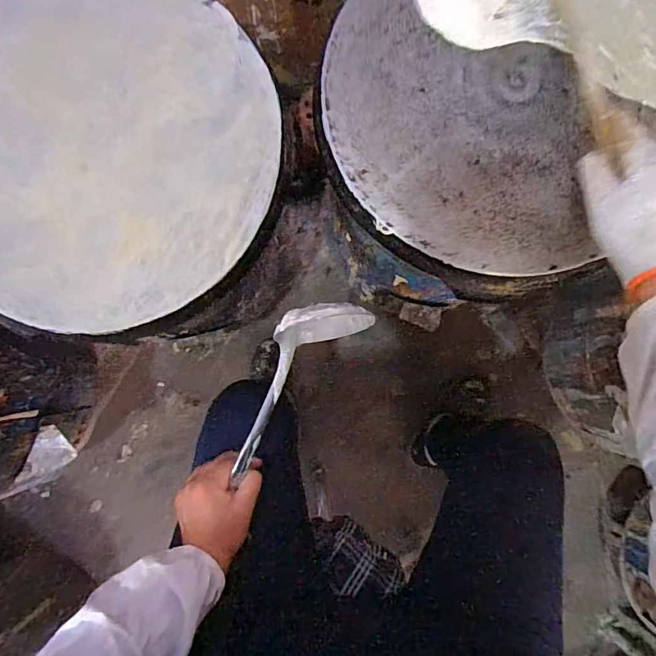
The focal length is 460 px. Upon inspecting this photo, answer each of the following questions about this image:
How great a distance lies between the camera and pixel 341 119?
49.1 centimetres

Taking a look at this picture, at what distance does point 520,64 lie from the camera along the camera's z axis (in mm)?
485

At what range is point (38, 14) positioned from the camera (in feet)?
1.657

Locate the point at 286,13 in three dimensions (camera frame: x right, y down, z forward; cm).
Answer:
(-7.9, -58.9, 87.7)

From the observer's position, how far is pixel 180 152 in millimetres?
474

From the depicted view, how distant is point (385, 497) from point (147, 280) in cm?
81.8

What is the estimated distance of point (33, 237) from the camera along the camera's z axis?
0.465 metres

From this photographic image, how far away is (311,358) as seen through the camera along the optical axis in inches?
43.41

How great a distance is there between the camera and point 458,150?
47.7 centimetres

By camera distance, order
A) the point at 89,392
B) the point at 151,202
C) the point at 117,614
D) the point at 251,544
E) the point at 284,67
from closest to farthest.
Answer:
the point at 117,614 → the point at 151,202 → the point at 251,544 → the point at 89,392 → the point at 284,67

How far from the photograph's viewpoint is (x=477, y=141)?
1.564 ft

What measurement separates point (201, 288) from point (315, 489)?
707 millimetres

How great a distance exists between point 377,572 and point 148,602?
0.318 m

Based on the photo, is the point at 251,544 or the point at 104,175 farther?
the point at 251,544

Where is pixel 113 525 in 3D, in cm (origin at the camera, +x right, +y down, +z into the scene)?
(-53.6, 49.2, 113.0)

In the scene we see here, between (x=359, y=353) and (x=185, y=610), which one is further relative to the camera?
(x=359, y=353)

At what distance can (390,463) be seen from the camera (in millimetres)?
1104

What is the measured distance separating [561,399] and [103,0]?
2.897 ft

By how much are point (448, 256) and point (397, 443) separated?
736 millimetres

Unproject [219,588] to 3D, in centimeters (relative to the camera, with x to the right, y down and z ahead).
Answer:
(-11.0, 26.1, 45.8)

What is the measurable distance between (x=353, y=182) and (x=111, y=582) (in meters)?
0.461

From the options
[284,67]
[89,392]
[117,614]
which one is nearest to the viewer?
[117,614]

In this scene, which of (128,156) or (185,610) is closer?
(185,610)
